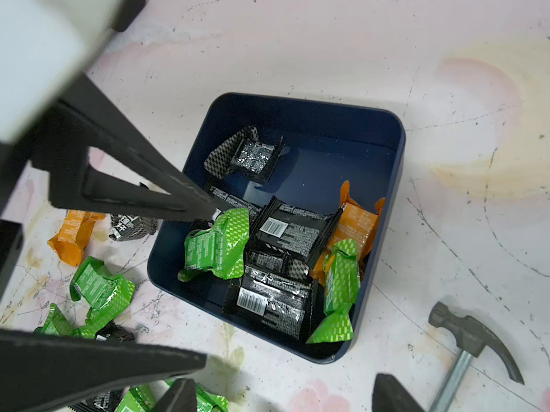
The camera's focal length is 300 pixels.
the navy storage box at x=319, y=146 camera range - 309 mm
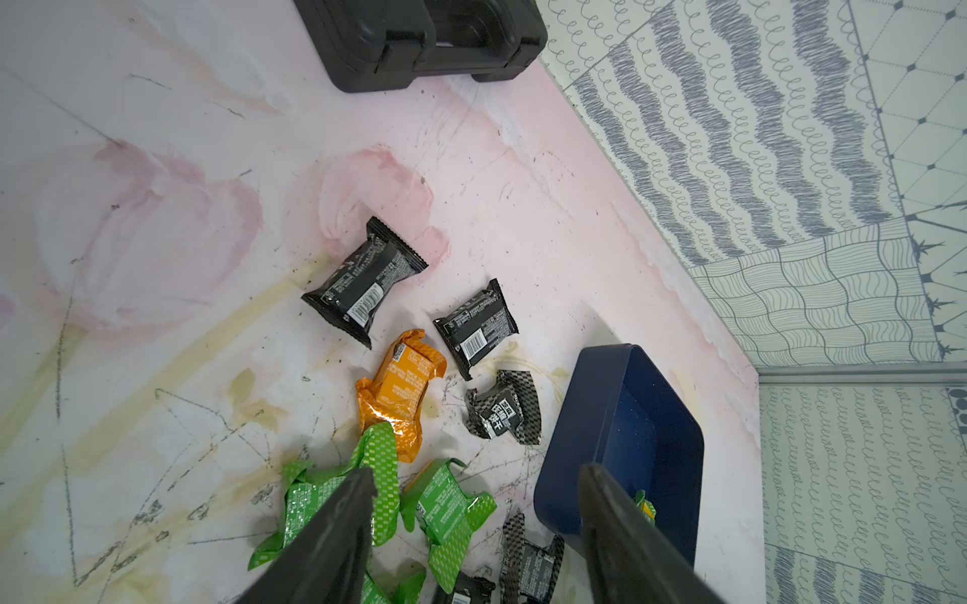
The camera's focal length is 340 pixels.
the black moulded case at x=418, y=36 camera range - 249 mm
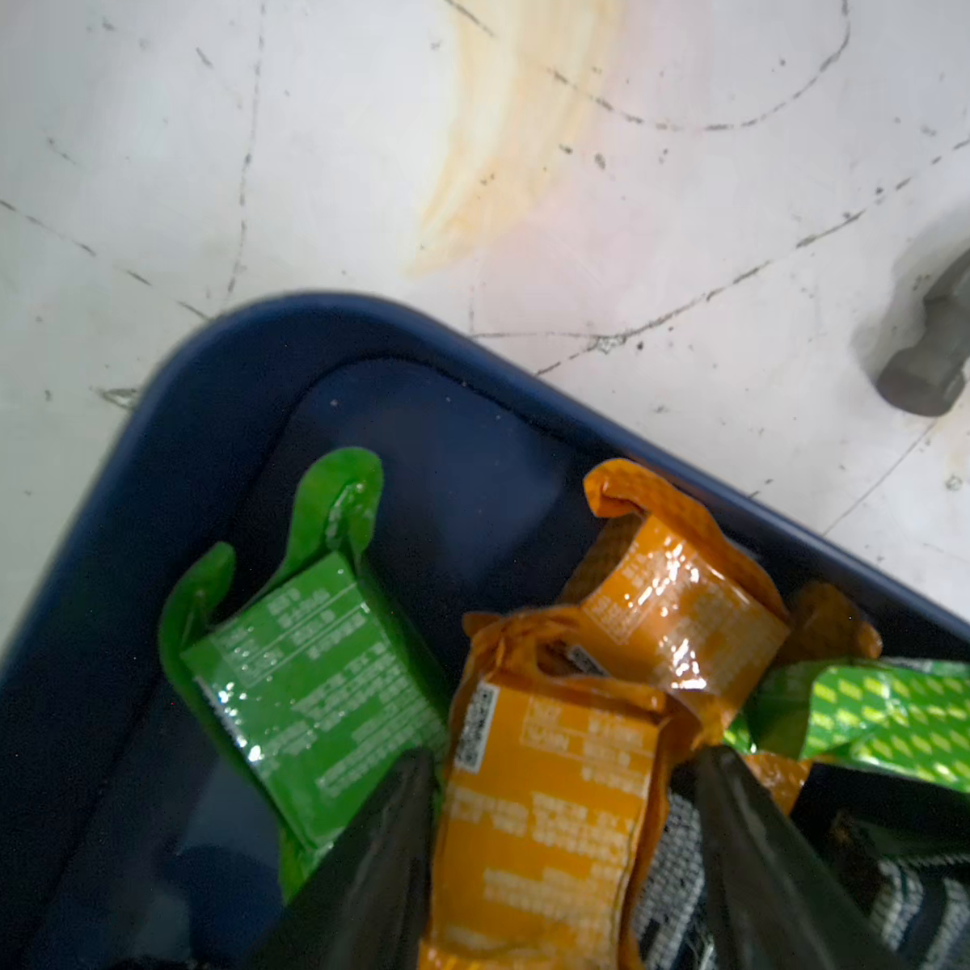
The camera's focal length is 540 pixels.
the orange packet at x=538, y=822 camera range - 82 mm
